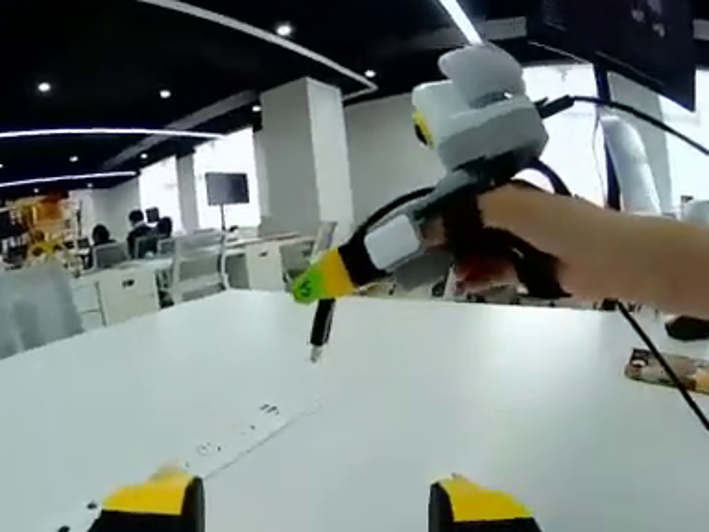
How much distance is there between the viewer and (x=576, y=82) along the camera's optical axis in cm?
336.4

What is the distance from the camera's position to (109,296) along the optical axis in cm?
186.7

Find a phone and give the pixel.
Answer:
(682, 374)

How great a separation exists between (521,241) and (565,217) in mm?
32

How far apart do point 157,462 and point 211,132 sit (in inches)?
230.21

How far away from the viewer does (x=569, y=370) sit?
390mm

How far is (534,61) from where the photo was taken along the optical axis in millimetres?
3557

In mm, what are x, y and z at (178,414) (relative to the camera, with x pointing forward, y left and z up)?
(350, 179, -152)

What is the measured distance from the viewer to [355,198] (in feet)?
17.762

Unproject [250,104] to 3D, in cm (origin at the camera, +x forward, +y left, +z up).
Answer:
(489.8, 137.0, 224.0)

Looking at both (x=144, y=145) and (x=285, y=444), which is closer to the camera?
(x=285, y=444)

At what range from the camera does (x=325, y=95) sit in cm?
419.6

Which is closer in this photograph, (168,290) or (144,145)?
(168,290)

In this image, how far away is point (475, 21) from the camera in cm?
302.9

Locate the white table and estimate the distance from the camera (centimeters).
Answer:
[519, 449], 26.3 centimeters

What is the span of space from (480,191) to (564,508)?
20.3 cm

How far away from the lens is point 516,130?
19.1 cm

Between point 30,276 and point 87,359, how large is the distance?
0.714m

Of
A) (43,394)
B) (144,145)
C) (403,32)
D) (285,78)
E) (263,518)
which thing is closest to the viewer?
(263,518)

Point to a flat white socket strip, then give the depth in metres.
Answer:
[239, 438], 0.308 metres
